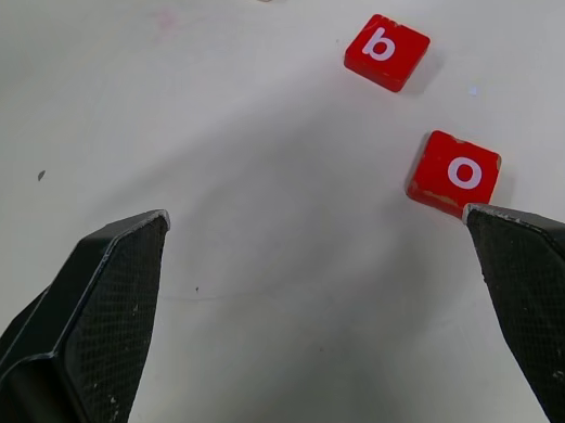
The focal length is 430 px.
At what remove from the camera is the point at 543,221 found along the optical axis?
3.20 inches

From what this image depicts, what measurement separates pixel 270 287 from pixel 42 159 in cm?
11.3

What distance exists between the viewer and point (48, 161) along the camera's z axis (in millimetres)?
183

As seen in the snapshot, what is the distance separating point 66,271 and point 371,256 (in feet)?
0.408

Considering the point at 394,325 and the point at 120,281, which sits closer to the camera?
the point at 120,281

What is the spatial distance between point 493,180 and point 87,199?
0.547 ft

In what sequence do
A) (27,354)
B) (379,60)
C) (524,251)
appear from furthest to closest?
1. (379,60)
2. (524,251)
3. (27,354)

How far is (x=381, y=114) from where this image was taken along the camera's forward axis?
0.197m

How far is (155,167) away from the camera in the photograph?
184 millimetres

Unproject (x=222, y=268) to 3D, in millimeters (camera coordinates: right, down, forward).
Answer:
(-23, 22, 168)

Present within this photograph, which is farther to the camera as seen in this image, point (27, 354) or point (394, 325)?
point (394, 325)

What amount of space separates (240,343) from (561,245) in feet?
0.371

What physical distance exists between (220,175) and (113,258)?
114 millimetres

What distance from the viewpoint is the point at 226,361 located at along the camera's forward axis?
15.3 cm

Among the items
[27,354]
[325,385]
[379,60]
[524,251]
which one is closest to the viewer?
[27,354]

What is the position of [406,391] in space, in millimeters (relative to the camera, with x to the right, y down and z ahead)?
(42, 61, 148)

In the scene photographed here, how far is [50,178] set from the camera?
0.591ft

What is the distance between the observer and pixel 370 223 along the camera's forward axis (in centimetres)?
17.7

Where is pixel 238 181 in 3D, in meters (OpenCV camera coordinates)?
(-0.019, -0.013, 0.183)

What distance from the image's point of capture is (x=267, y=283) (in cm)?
16.6

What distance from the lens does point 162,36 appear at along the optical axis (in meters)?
0.212

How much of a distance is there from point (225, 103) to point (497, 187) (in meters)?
0.126
